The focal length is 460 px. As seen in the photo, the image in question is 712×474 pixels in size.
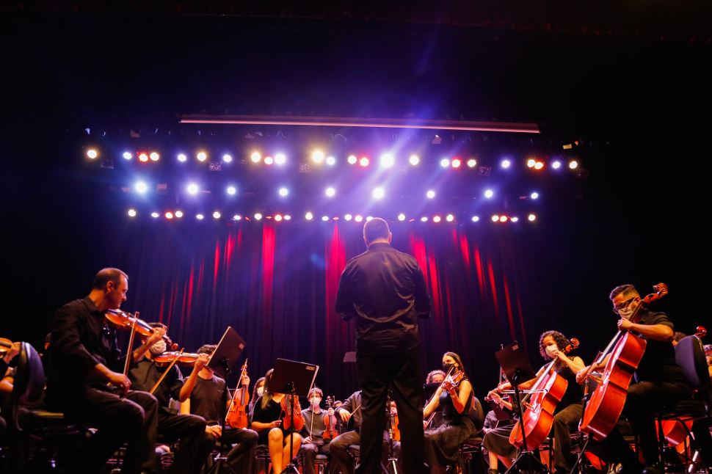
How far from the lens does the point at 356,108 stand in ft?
25.7

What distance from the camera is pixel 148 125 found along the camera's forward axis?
25.4 feet

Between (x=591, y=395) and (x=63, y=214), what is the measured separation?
33.1ft

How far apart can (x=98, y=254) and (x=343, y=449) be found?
7.25m

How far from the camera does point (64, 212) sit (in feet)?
31.7

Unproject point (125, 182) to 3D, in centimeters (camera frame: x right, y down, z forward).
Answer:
(-460, -109, 919)

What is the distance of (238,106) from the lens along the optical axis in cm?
773

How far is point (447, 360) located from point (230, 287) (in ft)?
18.9

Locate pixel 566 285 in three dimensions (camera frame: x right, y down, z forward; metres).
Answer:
(5.04, 1.17, 11.03)

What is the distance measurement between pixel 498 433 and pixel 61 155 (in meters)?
8.62

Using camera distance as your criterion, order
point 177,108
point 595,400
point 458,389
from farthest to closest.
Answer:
point 177,108
point 458,389
point 595,400

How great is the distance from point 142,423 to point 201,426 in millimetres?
1262

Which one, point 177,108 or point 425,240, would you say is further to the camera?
point 425,240

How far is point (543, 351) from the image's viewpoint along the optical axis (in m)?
5.95

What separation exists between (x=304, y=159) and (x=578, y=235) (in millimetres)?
7063

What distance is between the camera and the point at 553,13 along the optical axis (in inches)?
244

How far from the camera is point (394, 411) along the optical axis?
21.6 ft

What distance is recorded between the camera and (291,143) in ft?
26.7

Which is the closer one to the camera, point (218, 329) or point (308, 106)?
point (308, 106)

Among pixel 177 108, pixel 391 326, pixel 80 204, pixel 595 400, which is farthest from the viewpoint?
pixel 80 204

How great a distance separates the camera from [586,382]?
4996 mm

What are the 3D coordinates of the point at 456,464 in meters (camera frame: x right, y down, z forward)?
(1.24, 2.81, 5.69)

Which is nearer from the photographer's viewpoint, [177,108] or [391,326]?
[391,326]
